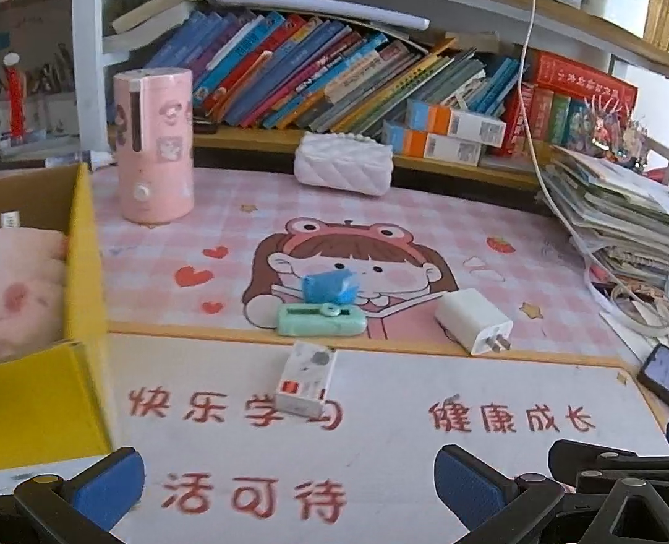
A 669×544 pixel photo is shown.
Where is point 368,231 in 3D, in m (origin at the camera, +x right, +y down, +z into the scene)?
(0.038, -0.046, 0.516)

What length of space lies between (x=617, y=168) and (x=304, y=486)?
1.934ft

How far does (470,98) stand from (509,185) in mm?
150

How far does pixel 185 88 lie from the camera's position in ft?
1.40

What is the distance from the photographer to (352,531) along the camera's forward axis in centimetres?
21.2

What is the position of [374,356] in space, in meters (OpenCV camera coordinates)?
(0.030, 0.062, 0.335)

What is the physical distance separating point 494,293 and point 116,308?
34.8 cm

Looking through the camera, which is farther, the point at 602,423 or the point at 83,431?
the point at 602,423

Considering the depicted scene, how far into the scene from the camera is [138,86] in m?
0.39

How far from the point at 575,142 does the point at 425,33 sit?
11.68 inches

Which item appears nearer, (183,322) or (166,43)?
(183,322)

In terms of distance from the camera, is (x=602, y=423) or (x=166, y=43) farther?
(x=166, y=43)

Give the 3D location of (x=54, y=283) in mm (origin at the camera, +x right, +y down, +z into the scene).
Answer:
(-137, 2, 198)

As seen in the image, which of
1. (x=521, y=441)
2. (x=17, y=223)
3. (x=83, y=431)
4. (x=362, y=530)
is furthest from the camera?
(x=521, y=441)

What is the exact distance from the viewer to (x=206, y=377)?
11.54 inches

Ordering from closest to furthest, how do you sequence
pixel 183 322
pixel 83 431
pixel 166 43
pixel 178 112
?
1. pixel 83 431
2. pixel 183 322
3. pixel 178 112
4. pixel 166 43

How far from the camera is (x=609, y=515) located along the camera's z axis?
0.07 m

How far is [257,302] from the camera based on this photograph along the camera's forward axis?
373 millimetres

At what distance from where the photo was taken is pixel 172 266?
40.6 cm

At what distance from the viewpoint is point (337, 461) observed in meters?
0.25

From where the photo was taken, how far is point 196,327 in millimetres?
334

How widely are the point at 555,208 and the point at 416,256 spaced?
25.0 cm

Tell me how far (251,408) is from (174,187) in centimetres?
28.4
